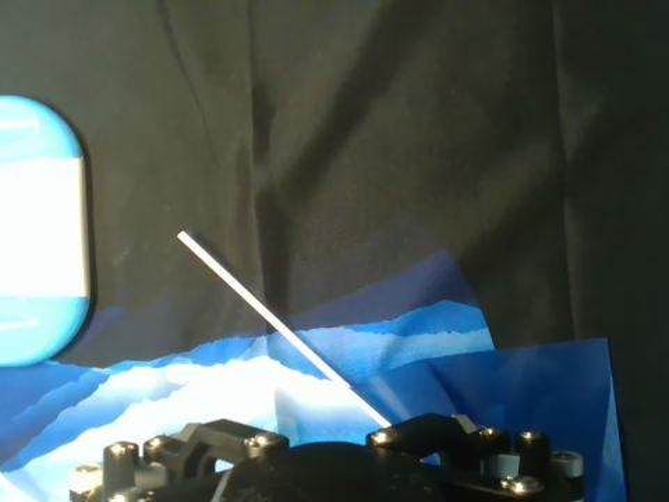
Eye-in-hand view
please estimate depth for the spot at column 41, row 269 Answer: Maybe 393 mm.
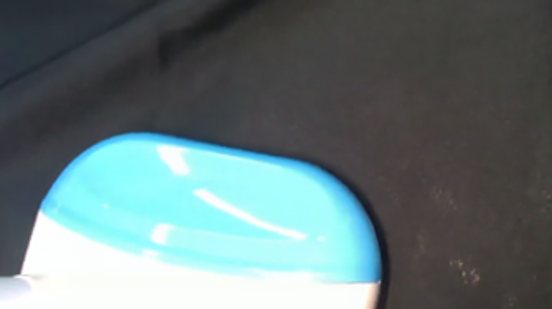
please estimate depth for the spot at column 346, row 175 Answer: Maybe 312 mm.
